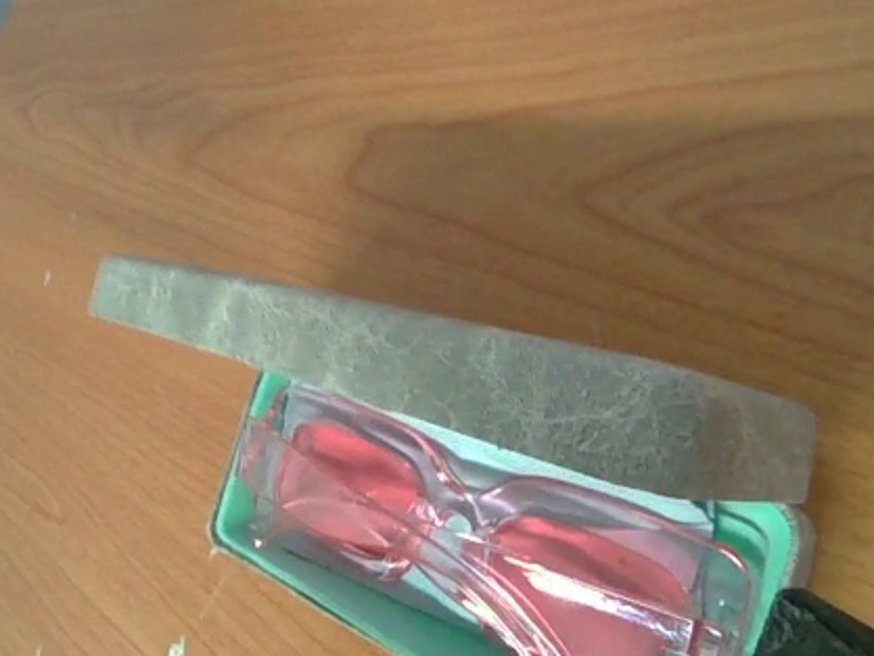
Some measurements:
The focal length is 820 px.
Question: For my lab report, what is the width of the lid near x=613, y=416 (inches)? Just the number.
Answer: 0.6

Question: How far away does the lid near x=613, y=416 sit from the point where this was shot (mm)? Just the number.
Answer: 107

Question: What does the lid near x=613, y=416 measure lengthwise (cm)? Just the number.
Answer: 16.3

